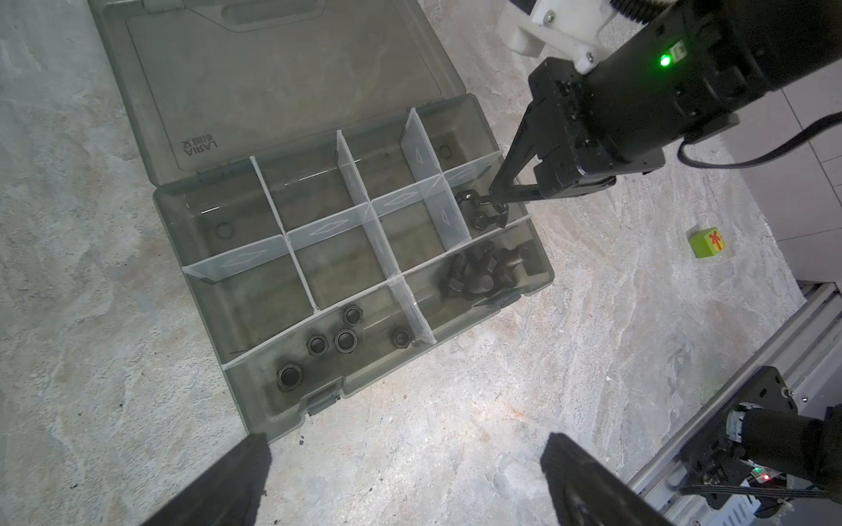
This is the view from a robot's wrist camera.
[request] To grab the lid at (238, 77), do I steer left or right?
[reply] Left
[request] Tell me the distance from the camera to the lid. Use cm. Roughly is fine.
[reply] Roughly 29cm
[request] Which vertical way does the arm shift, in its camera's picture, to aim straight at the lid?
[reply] Up
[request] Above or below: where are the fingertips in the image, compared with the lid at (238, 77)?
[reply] Below
